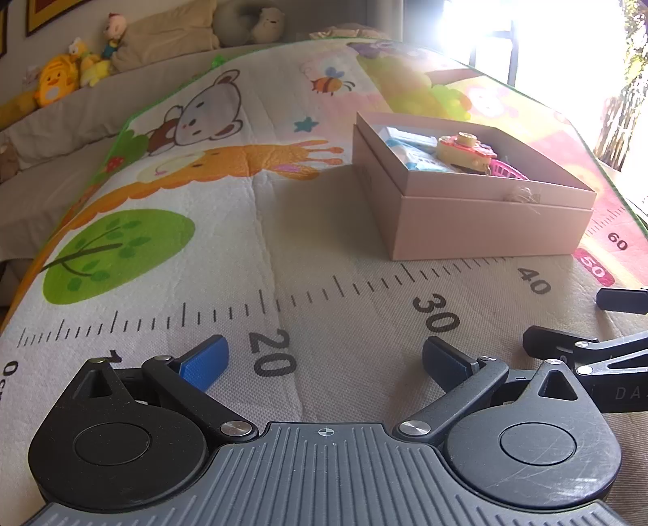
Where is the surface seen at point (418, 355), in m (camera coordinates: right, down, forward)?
(0.051, 0.048, 0.152)

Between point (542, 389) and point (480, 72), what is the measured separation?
65.5 centimetres

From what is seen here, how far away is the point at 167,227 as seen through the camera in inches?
9.75

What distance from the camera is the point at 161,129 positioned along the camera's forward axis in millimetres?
588

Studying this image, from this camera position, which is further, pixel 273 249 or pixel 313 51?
pixel 313 51

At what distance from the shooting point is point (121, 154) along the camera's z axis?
57.8 cm

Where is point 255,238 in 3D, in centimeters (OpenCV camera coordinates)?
(-5.4, -2.3, 23.5)

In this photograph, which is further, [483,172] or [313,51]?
[313,51]

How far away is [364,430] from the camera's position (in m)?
0.06

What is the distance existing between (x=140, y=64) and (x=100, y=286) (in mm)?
1209

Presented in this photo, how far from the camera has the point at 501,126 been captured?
0.42 meters

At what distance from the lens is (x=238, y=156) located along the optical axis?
1.288ft

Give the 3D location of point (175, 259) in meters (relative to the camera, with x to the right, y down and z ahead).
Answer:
(-0.114, -0.006, 0.212)

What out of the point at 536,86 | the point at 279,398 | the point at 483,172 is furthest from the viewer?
the point at 536,86

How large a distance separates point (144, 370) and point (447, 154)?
27.9cm

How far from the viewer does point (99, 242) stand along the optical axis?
0.755ft

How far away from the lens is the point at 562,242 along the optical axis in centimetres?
21.1

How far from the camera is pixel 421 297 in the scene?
0.19 m

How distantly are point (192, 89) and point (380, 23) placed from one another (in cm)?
59.5

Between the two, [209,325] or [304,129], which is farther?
[304,129]

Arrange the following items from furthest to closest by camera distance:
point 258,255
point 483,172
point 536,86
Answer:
point 536,86, point 483,172, point 258,255

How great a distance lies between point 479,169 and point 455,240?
9.5 cm

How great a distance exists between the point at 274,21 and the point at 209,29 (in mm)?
273
